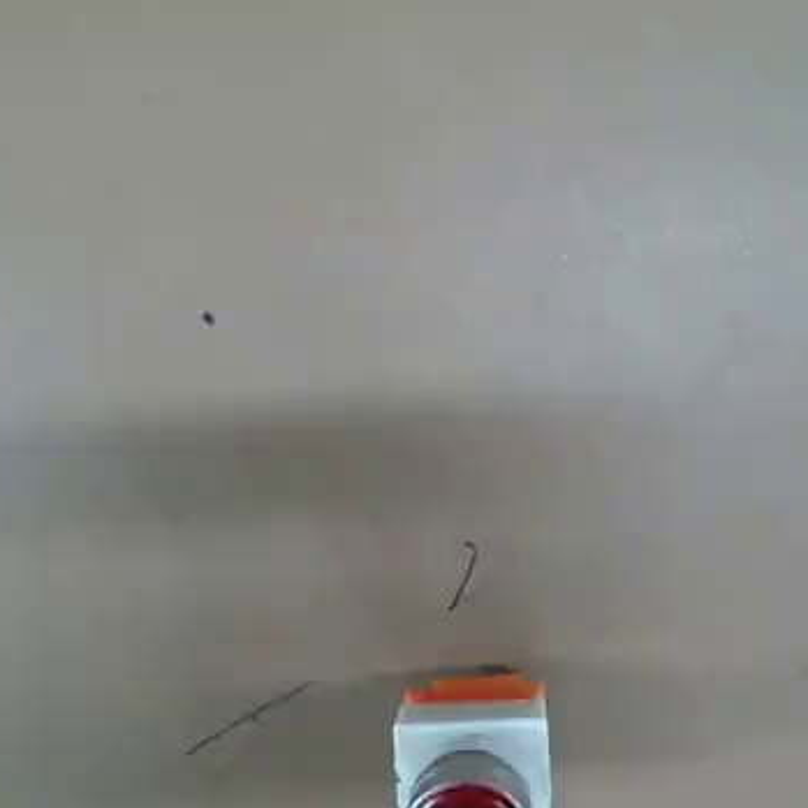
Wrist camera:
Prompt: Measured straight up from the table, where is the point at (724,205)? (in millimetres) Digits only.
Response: 0

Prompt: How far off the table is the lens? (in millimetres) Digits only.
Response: 246

